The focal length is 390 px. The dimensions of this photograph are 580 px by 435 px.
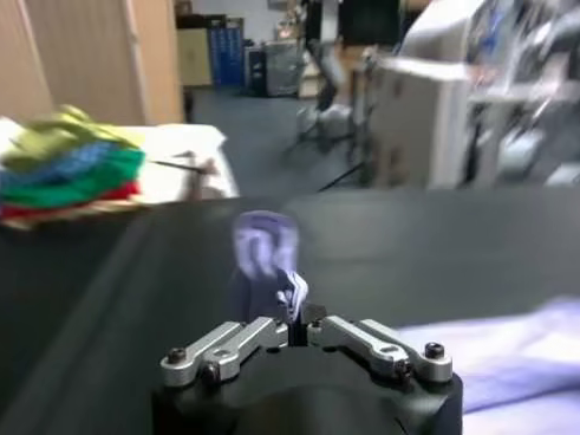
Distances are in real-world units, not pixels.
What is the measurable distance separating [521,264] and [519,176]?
2772 mm

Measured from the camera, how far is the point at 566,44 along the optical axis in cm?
233.2

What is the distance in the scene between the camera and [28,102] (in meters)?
1.91

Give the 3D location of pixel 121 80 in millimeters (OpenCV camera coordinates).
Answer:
(-852, -686, 1920)

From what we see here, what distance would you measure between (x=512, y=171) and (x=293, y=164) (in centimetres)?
162.5

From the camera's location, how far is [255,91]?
21.477 feet

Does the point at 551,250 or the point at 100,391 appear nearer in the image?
the point at 100,391

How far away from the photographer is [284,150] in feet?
11.73

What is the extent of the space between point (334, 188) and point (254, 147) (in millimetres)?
1309

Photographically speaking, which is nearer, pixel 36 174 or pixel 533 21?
pixel 36 174

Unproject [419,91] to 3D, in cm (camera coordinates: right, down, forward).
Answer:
(47.1, -45.7, 142.2)

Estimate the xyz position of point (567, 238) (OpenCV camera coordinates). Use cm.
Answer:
(35.6, 2.7, 50.5)

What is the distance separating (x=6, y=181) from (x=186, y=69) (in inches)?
292.60

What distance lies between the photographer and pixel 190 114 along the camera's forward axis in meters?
4.95

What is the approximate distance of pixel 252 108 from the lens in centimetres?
534.2

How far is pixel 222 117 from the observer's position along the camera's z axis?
4.90 meters

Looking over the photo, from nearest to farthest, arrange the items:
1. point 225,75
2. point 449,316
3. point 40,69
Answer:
point 449,316, point 40,69, point 225,75

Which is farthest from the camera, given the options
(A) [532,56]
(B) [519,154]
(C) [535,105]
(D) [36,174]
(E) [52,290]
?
(B) [519,154]

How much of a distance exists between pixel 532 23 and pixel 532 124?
0.92 meters

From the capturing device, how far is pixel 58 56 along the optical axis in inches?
73.76

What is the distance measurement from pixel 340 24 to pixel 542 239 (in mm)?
2010

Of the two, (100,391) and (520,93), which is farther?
(520,93)

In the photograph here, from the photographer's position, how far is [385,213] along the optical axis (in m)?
0.58
